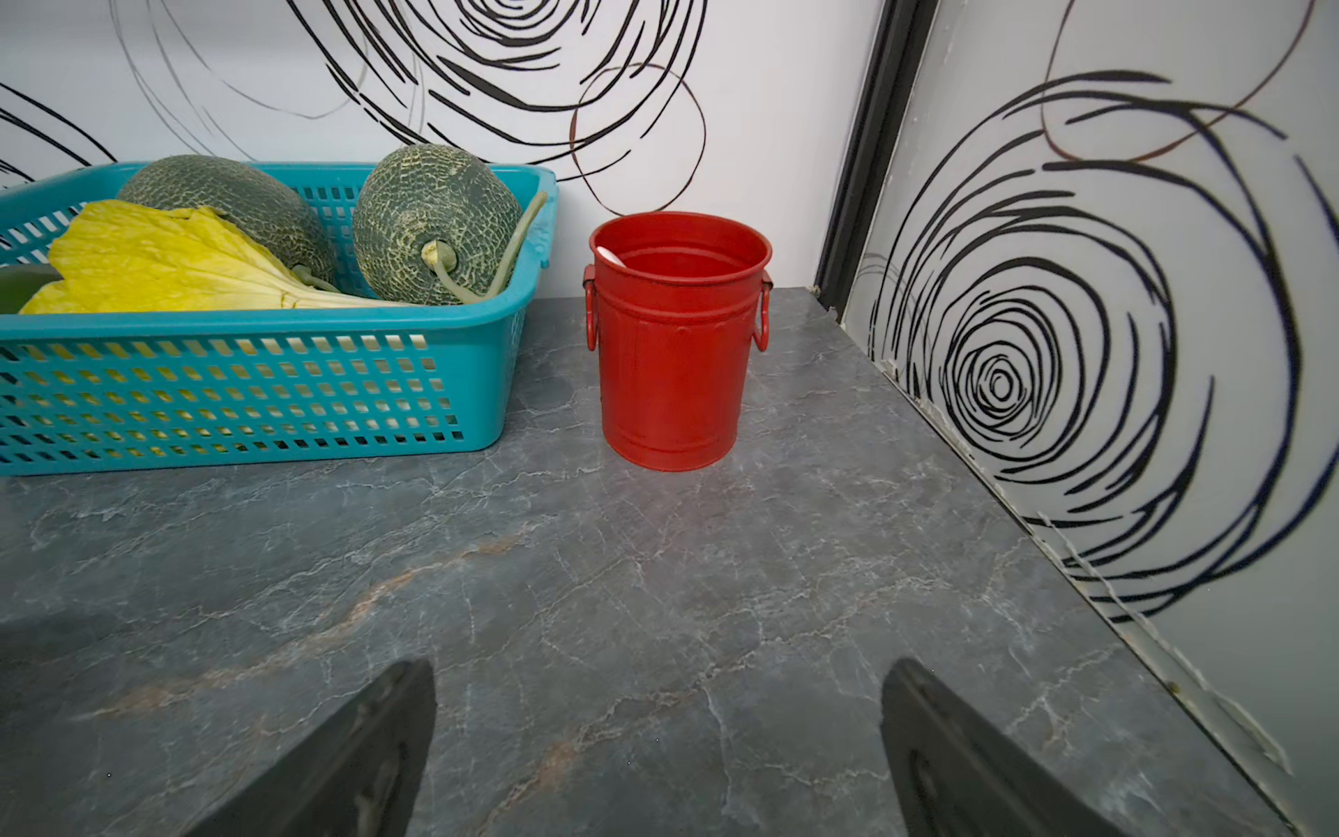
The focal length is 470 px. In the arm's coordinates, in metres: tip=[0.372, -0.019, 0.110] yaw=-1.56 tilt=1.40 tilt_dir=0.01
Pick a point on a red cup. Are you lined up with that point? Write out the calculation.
Red cup: pixel (676, 347)
Spot straight below the gripper: below the image
Gap right in the image ≈ 0.009 m
Gap up in the image ≈ 0.164 m
Image right, in the arm's axes = (cos(yaw), sin(yaw)) = (cos(-1.56), sin(-1.56)) = (0.011, -1.000)
Image up, in the arm's axes = (-sin(yaw), cos(yaw)) = (1.000, 0.011)
Move = gap right × image right + gap up × image up = 0.009 × (0.011, -1.000) + 0.164 × (1.000, 0.011) = (0.164, -0.007) m
Goal = tip + move = (0.372, -0.019) + (0.164, -0.007) = (0.536, -0.026) m
Distance to move = √(0.164² + (-0.007)²) = 0.164 m
Lined up (within 0.02 m)? 0.164 ≥ 0.02, so no
